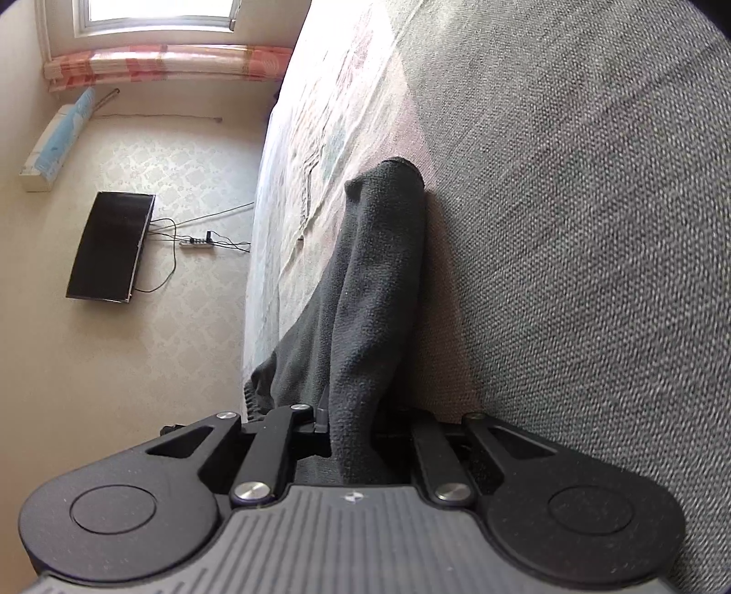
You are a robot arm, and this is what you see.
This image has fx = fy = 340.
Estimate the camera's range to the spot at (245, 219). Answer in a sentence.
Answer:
The spot at (245, 219) sits about 6.7 feet away.
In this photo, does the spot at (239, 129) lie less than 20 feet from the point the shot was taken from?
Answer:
Yes
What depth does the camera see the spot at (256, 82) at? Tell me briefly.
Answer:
About 6.9 feet.
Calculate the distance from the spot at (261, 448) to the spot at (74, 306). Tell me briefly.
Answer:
About 6.9 feet, straight-line.
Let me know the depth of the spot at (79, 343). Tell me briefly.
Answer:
Somewhere near 4.7 feet.
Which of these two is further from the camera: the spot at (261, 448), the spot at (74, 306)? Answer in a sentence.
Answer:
The spot at (74, 306) is more distant.
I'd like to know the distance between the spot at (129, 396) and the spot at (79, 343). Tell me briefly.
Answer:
About 1.4 feet apart.
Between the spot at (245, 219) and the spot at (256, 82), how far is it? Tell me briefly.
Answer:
Around 3.9 feet.
